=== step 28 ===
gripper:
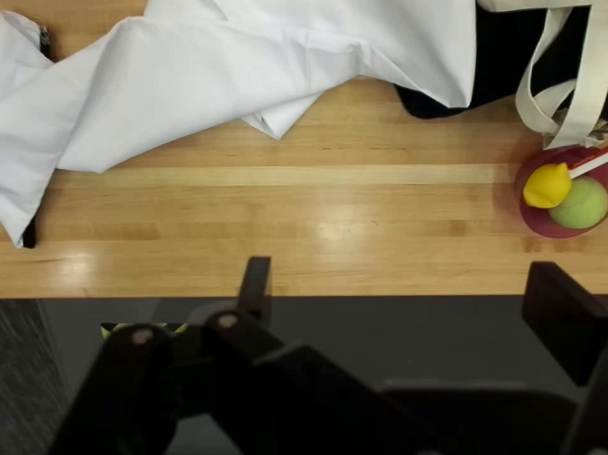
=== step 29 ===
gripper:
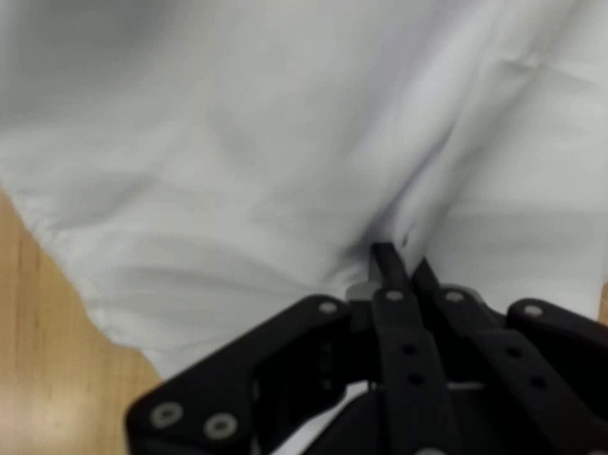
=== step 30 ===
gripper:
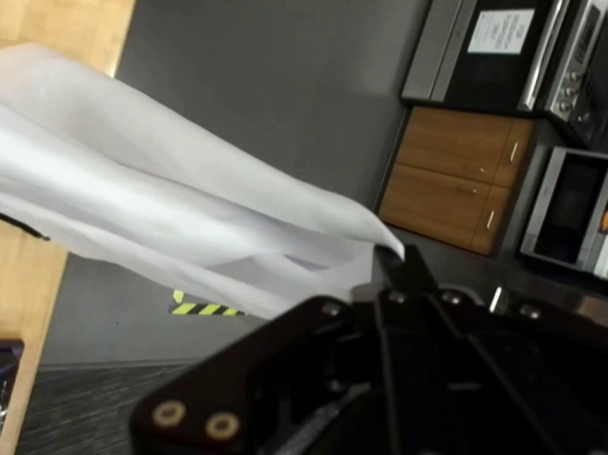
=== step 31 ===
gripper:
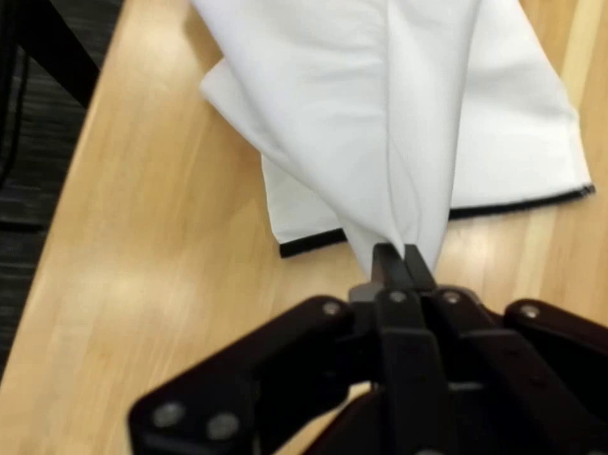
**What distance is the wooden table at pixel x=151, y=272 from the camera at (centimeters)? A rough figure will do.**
38 centimetres

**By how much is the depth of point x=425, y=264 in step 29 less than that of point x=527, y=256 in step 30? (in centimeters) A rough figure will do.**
188 centimetres

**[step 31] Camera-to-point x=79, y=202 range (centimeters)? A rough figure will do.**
37 centimetres

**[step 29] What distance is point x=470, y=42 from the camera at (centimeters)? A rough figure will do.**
15 centimetres

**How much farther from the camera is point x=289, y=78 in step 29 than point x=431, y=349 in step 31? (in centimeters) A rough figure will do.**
6 centimetres

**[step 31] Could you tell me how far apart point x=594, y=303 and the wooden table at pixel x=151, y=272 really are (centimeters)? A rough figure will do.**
40 centimetres

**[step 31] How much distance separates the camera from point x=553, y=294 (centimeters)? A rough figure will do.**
42 centimetres

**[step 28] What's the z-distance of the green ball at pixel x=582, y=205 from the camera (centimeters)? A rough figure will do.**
53 centimetres

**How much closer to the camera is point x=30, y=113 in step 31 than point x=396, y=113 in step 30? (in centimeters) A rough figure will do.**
137 centimetres

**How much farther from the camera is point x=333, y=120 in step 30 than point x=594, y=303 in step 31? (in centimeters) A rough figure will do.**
185 centimetres

